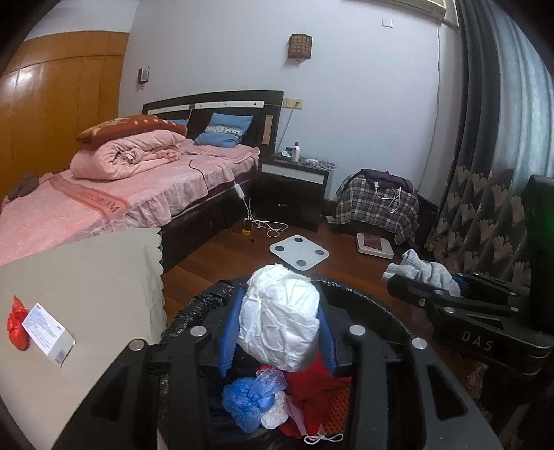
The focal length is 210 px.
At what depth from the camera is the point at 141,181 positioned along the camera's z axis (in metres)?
0.88

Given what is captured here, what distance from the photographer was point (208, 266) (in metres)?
1.10

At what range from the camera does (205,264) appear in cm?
111.3

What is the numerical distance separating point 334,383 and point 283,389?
7.7 cm

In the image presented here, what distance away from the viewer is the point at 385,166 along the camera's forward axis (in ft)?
4.87

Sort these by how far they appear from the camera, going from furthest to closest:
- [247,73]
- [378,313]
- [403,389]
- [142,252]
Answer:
[247,73], [142,252], [378,313], [403,389]

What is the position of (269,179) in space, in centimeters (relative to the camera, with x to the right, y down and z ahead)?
(-5.4, -40.4, 148.1)

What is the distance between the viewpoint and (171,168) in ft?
3.60

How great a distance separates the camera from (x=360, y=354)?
0.06 m

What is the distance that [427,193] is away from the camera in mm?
1412

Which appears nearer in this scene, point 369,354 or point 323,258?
point 369,354

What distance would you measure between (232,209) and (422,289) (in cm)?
140.9

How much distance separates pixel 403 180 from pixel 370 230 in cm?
46.1

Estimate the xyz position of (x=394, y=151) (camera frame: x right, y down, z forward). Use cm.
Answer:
(93.5, -67.5, 140.1)

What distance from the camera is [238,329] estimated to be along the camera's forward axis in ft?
0.30

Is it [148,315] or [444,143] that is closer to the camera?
[148,315]

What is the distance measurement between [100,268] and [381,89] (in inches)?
75.17
